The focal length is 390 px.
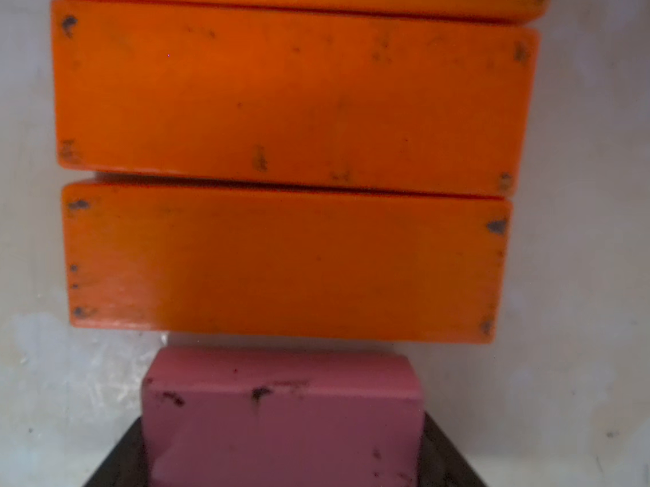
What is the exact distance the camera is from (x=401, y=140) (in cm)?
7.7

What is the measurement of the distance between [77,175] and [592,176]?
4.75 inches

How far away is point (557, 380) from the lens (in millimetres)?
111

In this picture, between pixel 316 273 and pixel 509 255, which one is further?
pixel 509 255

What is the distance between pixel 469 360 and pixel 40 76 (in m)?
0.122

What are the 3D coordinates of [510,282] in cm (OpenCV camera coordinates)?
(4.4, 0.9, 10.3)

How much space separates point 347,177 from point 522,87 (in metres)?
0.036

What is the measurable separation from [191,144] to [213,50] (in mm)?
17

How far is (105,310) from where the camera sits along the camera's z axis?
7.6 centimetres

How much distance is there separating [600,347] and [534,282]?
0.024 m

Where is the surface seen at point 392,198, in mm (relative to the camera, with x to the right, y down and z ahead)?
(13, -9, 80)

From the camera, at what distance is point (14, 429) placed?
3.67 inches

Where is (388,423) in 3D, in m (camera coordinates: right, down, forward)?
(0.013, 0.036, 0.087)

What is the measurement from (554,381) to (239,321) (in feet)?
0.274

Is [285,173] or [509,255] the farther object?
[509,255]

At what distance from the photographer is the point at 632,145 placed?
100 mm

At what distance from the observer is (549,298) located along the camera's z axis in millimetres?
106

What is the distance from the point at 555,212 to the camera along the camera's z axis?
0.331ft

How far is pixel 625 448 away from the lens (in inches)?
4.65

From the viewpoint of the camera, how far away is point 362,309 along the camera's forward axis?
0.084 meters

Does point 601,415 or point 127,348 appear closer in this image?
point 127,348
